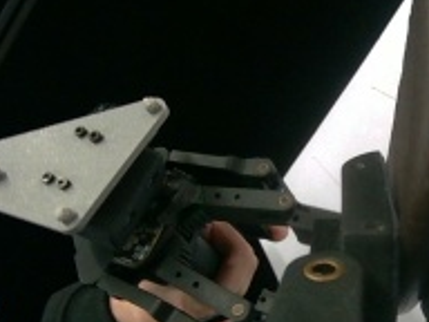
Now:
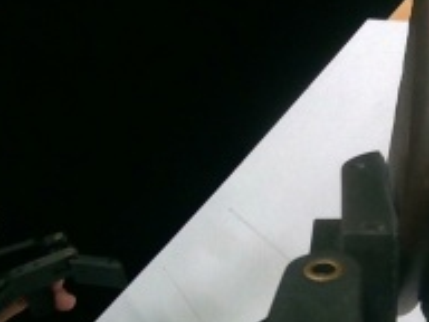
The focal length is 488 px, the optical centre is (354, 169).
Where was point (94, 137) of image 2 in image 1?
[237, 53]
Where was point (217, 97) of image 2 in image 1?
out of view
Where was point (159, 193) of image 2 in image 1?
[304, 102]
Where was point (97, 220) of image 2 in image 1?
[252, 134]
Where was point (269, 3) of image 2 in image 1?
out of view
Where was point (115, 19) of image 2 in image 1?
out of view
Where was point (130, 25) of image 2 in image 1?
out of view
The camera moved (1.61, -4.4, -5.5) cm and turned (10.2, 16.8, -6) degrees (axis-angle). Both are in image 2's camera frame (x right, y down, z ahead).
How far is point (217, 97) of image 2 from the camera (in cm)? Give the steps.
Match in image 1: out of view, so can't triangulate
Depth ≈ 116.7 cm
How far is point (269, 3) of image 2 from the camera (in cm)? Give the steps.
Match in image 1: out of view, so can't triangulate
Depth ≈ 118.1 cm
